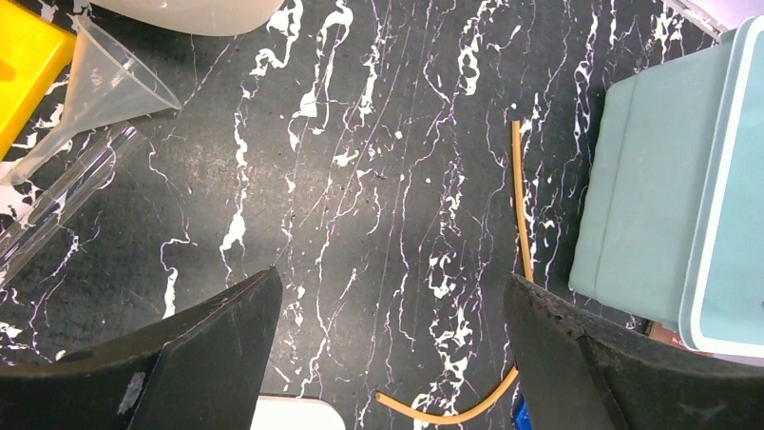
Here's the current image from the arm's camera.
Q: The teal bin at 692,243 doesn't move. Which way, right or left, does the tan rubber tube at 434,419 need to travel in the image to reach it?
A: Right.
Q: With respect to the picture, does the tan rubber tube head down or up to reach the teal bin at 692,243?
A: Up.
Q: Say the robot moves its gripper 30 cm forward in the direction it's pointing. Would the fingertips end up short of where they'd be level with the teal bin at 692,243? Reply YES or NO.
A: NO.
